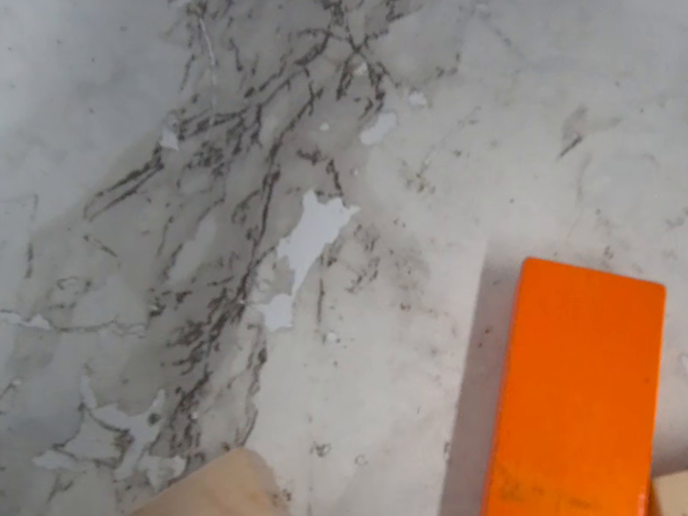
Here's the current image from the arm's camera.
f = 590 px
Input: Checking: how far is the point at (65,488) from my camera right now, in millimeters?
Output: It's roughly 131 mm from the lens.
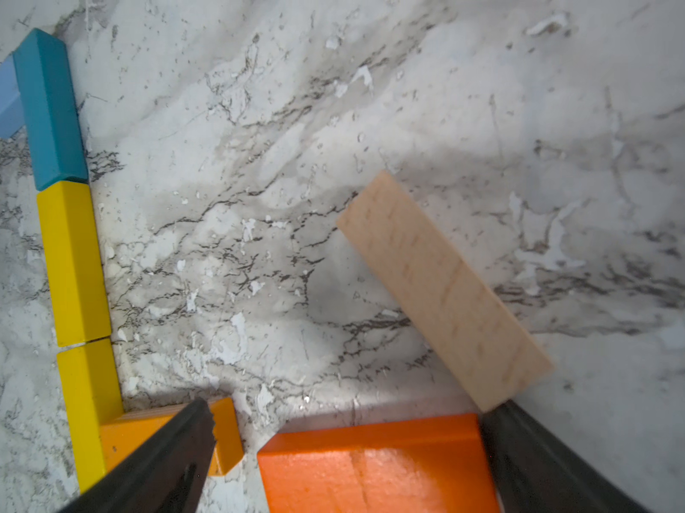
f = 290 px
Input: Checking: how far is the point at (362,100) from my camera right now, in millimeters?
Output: It's roughly 114 mm from the lens.
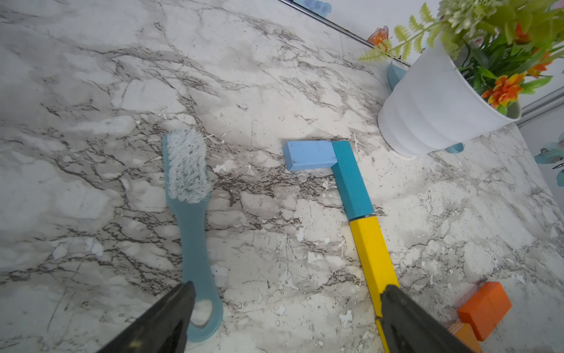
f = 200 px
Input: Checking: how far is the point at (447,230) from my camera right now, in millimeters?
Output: It's roughly 287 mm from the lens.
